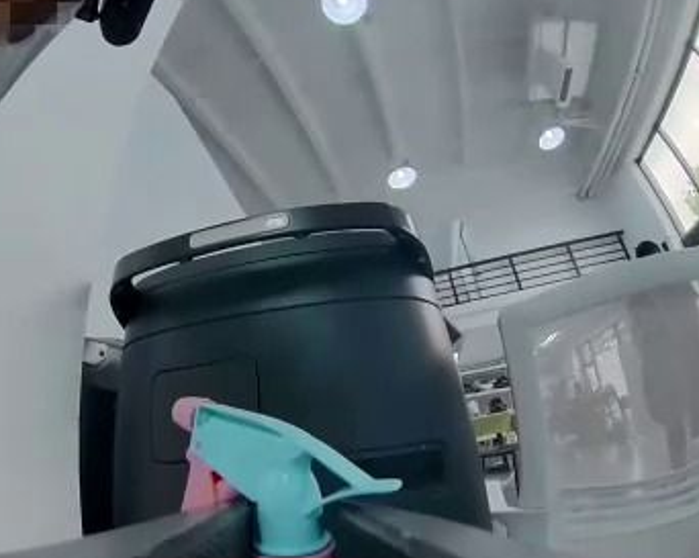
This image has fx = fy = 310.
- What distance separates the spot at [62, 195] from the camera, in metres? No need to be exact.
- 0.35 metres.
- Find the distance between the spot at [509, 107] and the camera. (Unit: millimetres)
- 4901 millimetres.
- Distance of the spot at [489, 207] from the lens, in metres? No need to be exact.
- 5.99 metres.
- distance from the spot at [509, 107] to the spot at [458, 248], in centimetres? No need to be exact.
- 276 centimetres.
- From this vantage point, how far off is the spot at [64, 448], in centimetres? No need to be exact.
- 24 centimetres.
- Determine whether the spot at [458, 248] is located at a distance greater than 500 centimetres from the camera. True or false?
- True.
